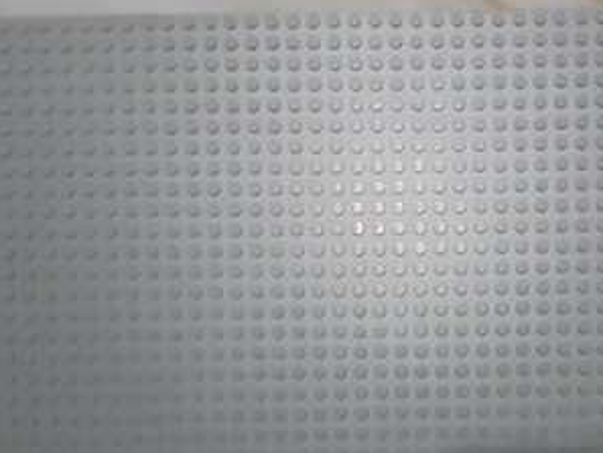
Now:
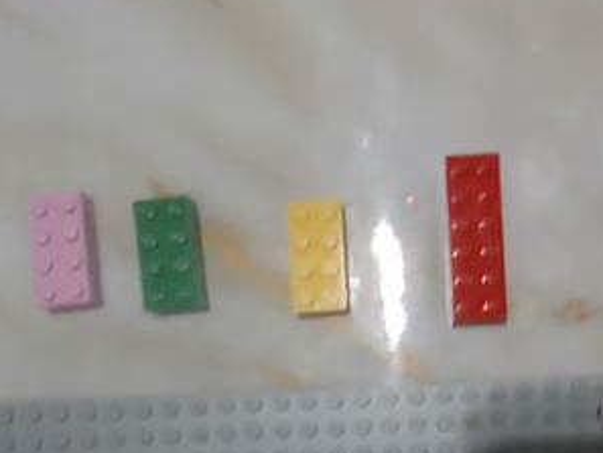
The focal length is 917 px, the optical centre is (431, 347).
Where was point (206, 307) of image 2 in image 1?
out of view
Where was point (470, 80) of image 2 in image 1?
out of view
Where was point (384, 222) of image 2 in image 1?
out of view
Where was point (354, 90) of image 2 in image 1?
out of view
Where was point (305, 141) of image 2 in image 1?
out of view
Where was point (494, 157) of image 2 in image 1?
out of view
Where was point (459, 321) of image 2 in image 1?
out of view
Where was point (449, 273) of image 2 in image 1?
out of view
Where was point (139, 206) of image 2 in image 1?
out of view
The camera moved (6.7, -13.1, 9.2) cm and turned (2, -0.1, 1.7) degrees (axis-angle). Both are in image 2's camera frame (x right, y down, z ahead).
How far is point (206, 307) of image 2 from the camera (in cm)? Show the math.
Match in image 1: out of view, so can't triangulate
Depth by eye ≈ 27.1 cm
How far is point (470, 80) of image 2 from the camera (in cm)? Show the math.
Match in image 1: out of view, so can't triangulate
Depth by eye ≈ 27.5 cm
